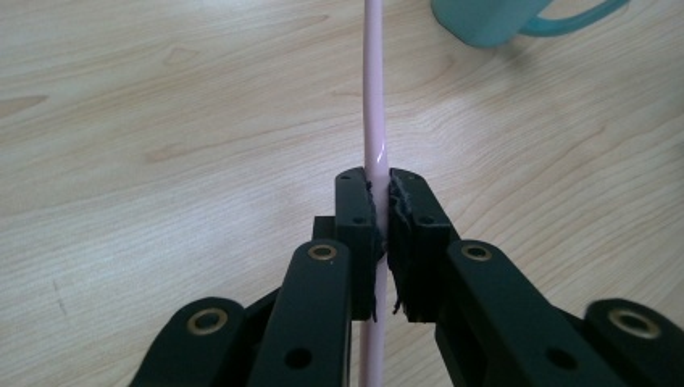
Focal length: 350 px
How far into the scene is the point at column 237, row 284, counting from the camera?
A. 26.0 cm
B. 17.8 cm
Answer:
B.
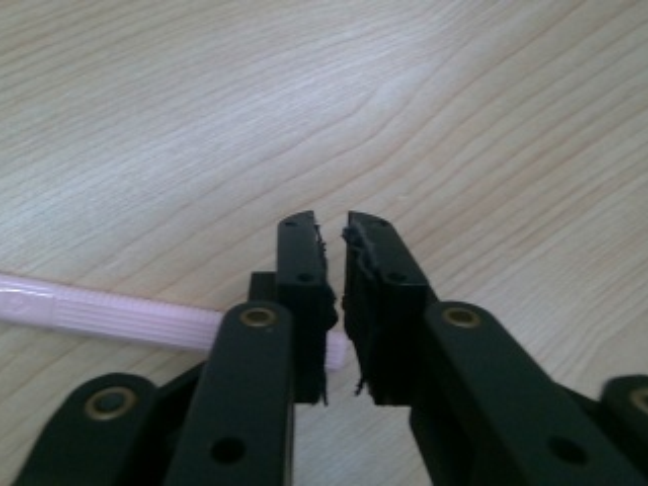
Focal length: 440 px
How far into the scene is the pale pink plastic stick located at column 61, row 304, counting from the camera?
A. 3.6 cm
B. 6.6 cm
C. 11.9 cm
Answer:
C.
